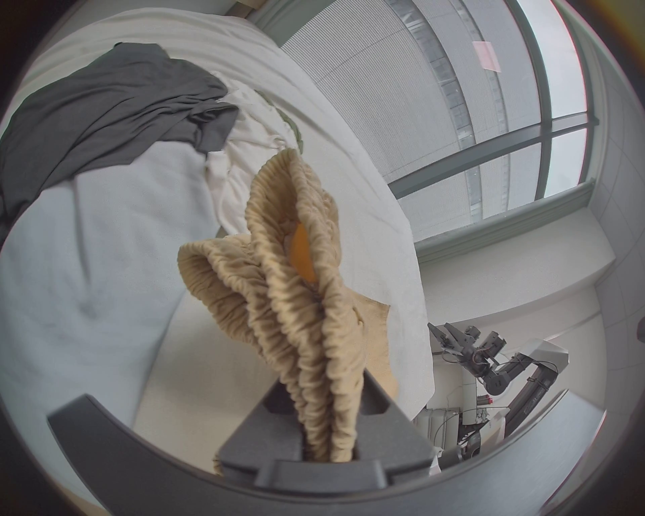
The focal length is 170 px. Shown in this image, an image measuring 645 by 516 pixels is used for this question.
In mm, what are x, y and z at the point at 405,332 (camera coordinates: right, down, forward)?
(301, 266, 555)

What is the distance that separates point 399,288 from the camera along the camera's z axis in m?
0.638

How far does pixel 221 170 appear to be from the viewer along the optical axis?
15.1 centimetres

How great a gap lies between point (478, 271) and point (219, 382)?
2280mm

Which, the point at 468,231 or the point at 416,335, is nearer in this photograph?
the point at 416,335

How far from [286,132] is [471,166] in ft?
4.964

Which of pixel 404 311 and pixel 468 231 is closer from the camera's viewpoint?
pixel 404 311

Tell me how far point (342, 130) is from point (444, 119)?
2.882ft

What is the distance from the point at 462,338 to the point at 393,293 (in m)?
0.263

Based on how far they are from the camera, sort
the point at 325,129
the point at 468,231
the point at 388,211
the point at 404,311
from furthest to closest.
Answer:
the point at 468,231, the point at 388,211, the point at 404,311, the point at 325,129

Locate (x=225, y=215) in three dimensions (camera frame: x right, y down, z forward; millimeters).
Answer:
(-100, -45, 165)

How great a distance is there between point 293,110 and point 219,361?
543 mm

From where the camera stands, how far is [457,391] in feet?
5.032

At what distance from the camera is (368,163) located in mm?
906

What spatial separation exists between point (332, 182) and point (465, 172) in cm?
139.9

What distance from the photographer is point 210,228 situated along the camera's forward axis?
155 millimetres

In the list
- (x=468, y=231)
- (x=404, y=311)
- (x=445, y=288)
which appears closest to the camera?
(x=404, y=311)

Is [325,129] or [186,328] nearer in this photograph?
[186,328]

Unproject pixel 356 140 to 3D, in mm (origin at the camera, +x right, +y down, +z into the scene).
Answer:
(197, -668, 864)

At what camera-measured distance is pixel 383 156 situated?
3.950 ft

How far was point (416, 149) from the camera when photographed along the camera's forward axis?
43.25 inches

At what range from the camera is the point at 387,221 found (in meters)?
0.765

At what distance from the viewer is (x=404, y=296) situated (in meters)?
0.666
